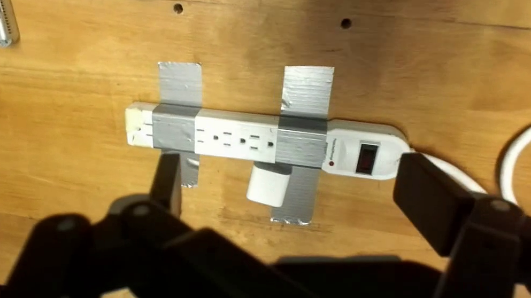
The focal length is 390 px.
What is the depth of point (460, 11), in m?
0.332
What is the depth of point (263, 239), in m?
0.484
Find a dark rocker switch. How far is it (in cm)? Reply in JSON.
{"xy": [367, 158], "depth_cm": 37.4}
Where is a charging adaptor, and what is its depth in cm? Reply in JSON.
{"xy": [267, 183], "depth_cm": 41.9}
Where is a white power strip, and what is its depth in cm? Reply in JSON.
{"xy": [233, 135], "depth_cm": 40.1}
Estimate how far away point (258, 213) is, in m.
0.470
